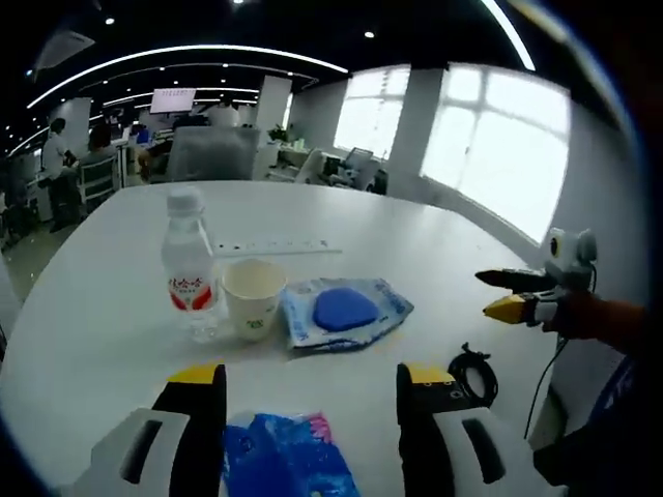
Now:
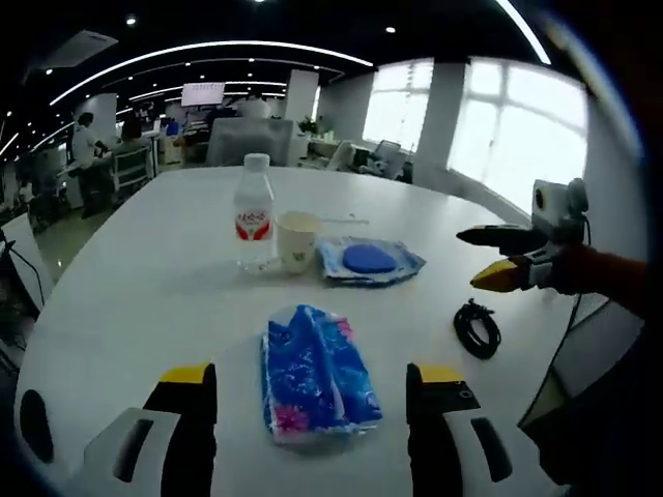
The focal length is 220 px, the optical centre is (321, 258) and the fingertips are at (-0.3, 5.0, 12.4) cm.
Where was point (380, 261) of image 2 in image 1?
[360, 311]
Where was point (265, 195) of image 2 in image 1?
[200, 247]
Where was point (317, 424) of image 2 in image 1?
out of view
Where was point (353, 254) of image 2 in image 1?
[326, 304]
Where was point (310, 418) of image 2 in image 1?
out of view
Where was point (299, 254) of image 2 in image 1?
[256, 321]
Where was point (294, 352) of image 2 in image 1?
[257, 468]
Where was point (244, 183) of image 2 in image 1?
[173, 232]
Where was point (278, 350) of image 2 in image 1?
[238, 459]
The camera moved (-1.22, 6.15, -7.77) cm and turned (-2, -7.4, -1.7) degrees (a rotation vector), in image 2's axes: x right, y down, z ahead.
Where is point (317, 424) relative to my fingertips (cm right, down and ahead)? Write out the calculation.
Match in image 1: out of view, so can't triangulate
Depth by eye ≈ 14.6 cm
Right of the camera ≈ -0.3 cm
Down from the camera ≈ 13.8 cm
Offset = (right, down, depth) - fingertips = (-0.3, 13.8, 14.6) - (-0.3, 5.0, 12.4) = (0.0, 8.8, 2.2) cm
Between the fingers? no
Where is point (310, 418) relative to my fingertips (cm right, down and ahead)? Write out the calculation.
Match in image 1: out of view, so can't triangulate
Depth by eye ≈ 15.1 cm
Right of the camera ≈ -1.0 cm
Down from the camera ≈ 13.6 cm
Offset = (right, down, depth) - fingertips = (-1.0, 13.6, 15.1) - (-0.3, 5.0, 12.4) = (-0.7, 8.6, 2.7) cm
Between the fingers? no
